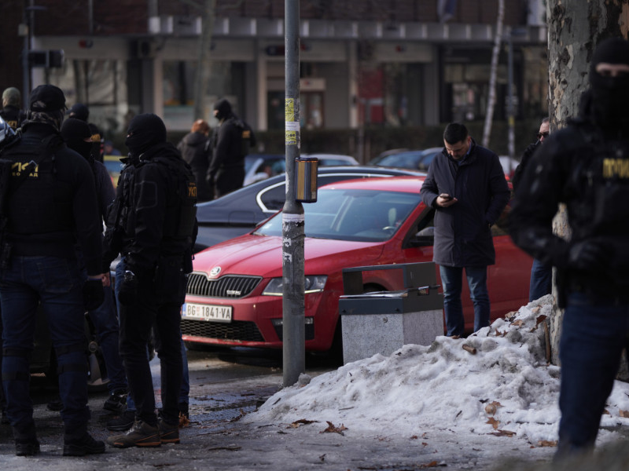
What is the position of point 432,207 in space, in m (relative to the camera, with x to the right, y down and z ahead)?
(0.94, -0.22, 18.43)

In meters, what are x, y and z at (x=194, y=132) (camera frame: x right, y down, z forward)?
(-1.63, -1.40, 31.40)

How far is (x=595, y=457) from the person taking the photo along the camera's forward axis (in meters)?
6.19

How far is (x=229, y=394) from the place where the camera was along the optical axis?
16.9 metres

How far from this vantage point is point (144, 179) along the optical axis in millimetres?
12613

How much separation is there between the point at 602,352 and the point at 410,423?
512 centimetres

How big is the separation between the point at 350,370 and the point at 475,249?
3292 mm

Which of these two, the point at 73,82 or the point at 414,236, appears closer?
the point at 414,236

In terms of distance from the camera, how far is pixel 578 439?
8082 mm

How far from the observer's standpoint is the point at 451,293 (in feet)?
59.2

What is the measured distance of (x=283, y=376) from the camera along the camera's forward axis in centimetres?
1647

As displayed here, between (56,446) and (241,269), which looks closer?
(56,446)

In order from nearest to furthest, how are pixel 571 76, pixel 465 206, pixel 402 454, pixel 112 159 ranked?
pixel 402 454
pixel 571 76
pixel 465 206
pixel 112 159

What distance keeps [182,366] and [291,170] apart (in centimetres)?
275

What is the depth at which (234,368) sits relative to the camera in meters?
19.4

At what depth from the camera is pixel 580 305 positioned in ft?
27.0

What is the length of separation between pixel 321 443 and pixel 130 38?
6206 centimetres

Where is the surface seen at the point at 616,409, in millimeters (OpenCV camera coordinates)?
(1685, 973, 12915)

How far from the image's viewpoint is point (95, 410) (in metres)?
15.9

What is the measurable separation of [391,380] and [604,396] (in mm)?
6215

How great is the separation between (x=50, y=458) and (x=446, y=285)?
6.27m

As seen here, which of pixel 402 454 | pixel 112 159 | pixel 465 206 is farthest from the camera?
pixel 112 159
